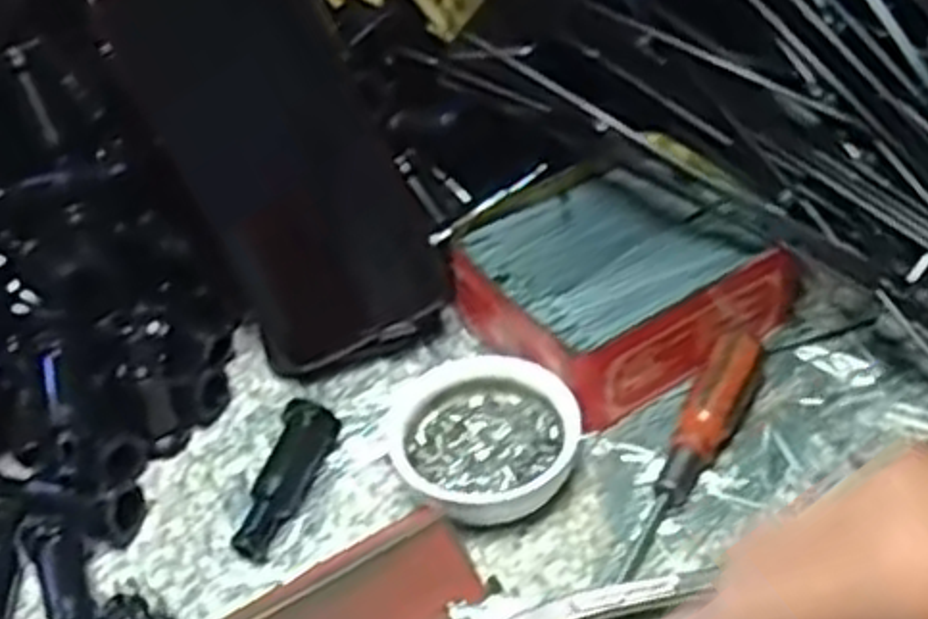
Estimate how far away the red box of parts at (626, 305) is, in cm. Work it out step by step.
Edges: (452, 254), (798, 288)
Real span across the view ≈ 14.8 cm
Span in the image = √((798 − 452)² + (288 − 254)²) = 348 px
Focal length ≈ 1140 px
Depth = focal length × real span ÷ span in the image = 1140 × 14.8 ÷ 348 = 48.5 cm
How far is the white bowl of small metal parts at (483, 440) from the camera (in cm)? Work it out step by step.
Edges: (384, 435), (583, 435)
Real span across the view ≈ 7.8 cm
Span in the image = 583 − 384 = 199 px
Depth = focal length × real span ÷ span in the image = 1140 × 7.8 ÷ 199 = 44.7 cm
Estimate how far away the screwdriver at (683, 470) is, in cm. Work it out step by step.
Edges: (751, 334), (626, 581)
Real span across the view ≈ 10.7 cm
Span in the image = √((751 − 626)² + (581 − 334)²) = 277 px
Depth = focal length × real span ÷ span in the image = 1140 × 10.7 ÷ 277 = 44.0 cm
